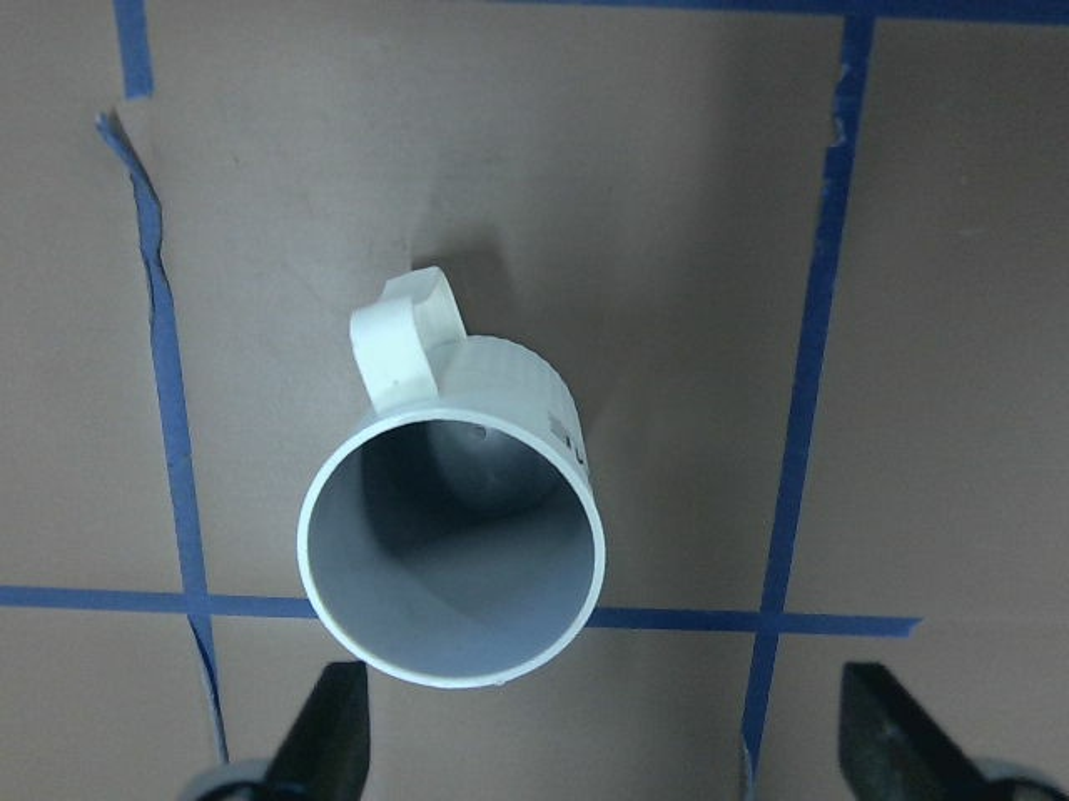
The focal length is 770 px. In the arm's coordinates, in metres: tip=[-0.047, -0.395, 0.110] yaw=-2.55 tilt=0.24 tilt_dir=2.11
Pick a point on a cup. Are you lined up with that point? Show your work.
Cup: at (443, 579)
Where the gripper would land: (590, 586)
Offset right in the image ≈ -0.044 m
Offset up in the image ≈ -0.026 m
Image right, in the arm's axes = (cos(yaw), sin(yaw)) = (cos(-2.55), sin(-2.55)) = (-0.830, -0.558)
Image up, in the arm's axes = (-sin(yaw), cos(yaw)) = (0.558, -0.830)
Move = offset right * image right + offset up * image up = -0.044 * (-0.830, -0.558) + (-0.026) * (0.558, -0.830) = (0.022, 0.046) m
New position = tip + move = (-0.047, -0.395) + (0.022, 0.046) = (-0.025, -0.349) m
Length of the move = sqrt(0.022^2 + 0.046^2) = 0.051 m
Lined up (within 0.02 m)? 0.051 >= 0.02, so no
